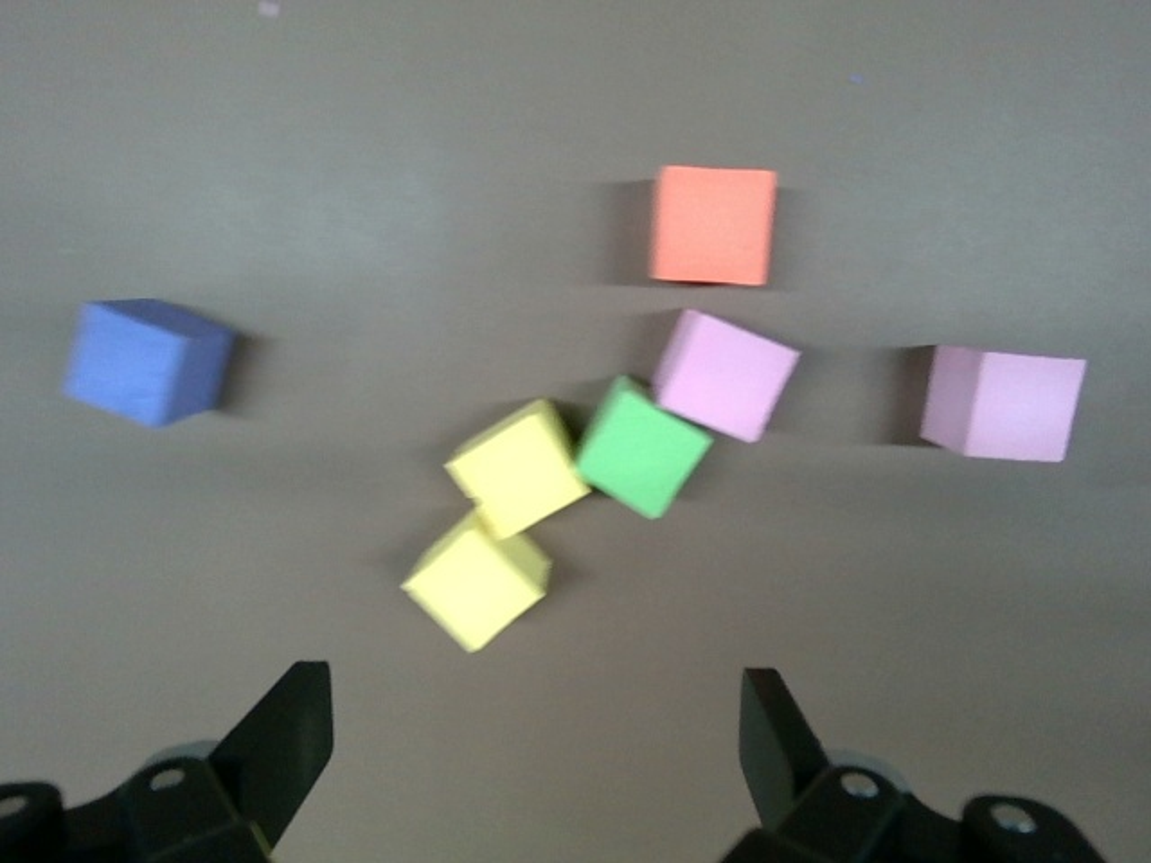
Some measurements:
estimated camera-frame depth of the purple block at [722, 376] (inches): 16.1
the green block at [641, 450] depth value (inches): 16.6
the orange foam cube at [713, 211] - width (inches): 2.6
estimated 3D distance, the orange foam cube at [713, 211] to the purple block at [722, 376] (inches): 3.7
